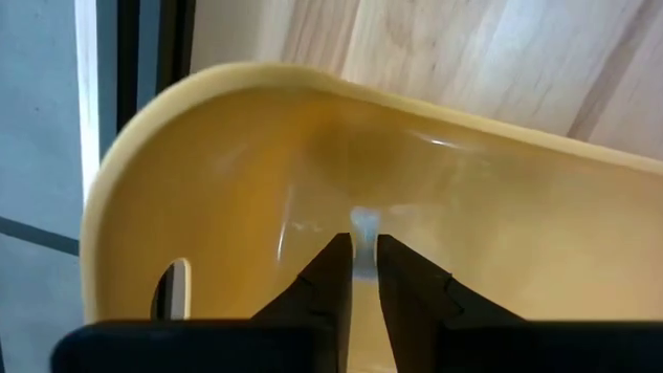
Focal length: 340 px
closest to lens, the spot at pixel column 49, row 320 or the spot at pixel column 513, row 151: the spot at pixel column 513, row 151
the spot at pixel column 105, row 132 camera depth: 11.4cm
true distance the spot at pixel column 327, row 48 to the spot at pixel column 41, row 327: 184.6cm
nearer to lens (the spot at pixel column 41, row 327 / the spot at pixel column 639, row 223): the spot at pixel column 639, row 223
3D distance between the spot at pixel column 513, row 151 and the spot at pixel column 105, row 132: 13.8cm
